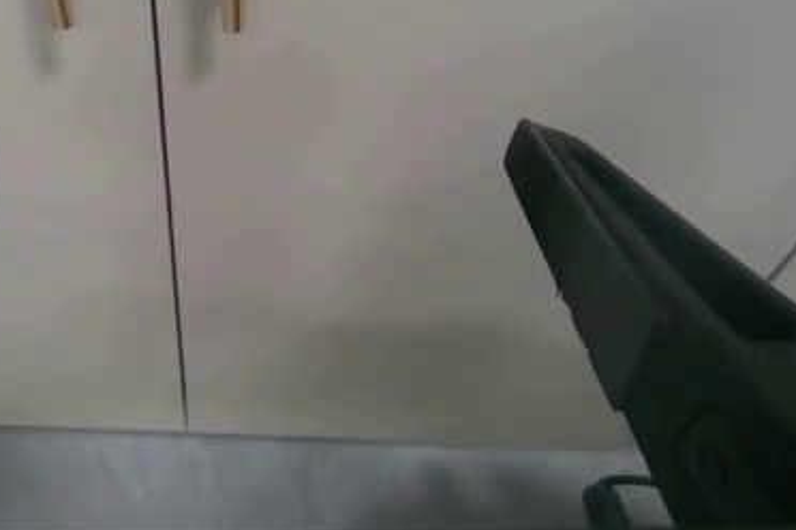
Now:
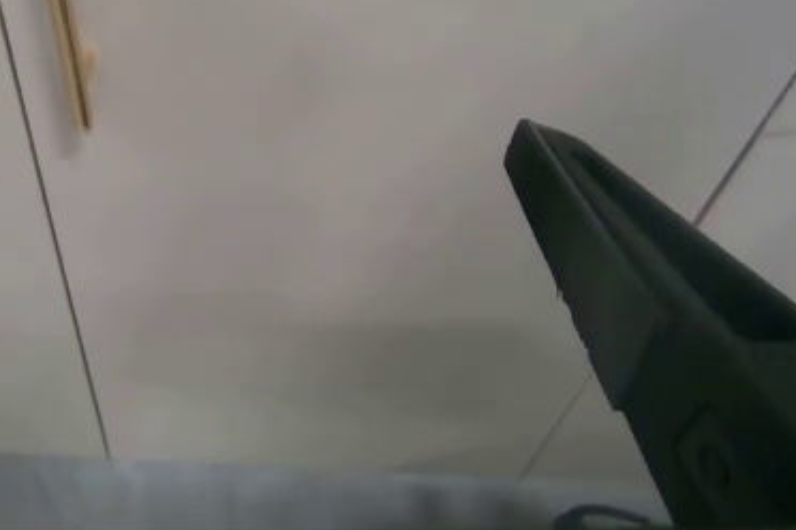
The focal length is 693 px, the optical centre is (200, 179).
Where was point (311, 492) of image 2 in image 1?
[382, 466]
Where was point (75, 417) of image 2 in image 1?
[159, 392]
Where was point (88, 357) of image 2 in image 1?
[187, 329]
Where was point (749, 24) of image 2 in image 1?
out of view
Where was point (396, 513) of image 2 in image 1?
[469, 486]
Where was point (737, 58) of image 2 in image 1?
out of view
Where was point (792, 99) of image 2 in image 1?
out of view
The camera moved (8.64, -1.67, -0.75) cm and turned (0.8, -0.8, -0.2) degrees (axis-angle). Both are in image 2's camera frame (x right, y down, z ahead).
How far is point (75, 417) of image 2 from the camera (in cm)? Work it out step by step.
Match in image 1: (159, 392)
Lens distortion: small
Corrected for the turn = (159, 392) rotated by (-0.8, 0.8, 0.2) degrees = (168, 402)
Shift in x = 168 − 75 = 93 px
Pixels from centre = 168 − 200 = -32 px
Depth = (focal length × move right − pixels from centre × move ahead) ÷ shift = (693 × 8.64 − (-32) × (-0.75)) ÷ 93 = (5987.52 − 24) ÷ 93 = 5963.52 ÷ 93 = 64.1 cm
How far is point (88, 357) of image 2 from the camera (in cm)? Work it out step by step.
Match in image 1: (187, 329)
Lens distortion: small
Corrected for the turn = (187, 329) rotated by (-0.8, 0.8, 0.2) degrees = (196, 339)
Shift in x = 196 − 88 = 108 px
Pixels from centre = 196 − 200 = -4 px
Depth = (focal length × move right − pixels from centre × move ahead) ÷ shift = (693 × 8.64 − (-4) × (-0.75)) ÷ 108 = (5987.52 − 3) ÷ 108 = 5984.52 ÷ 108 = 55.4 cm
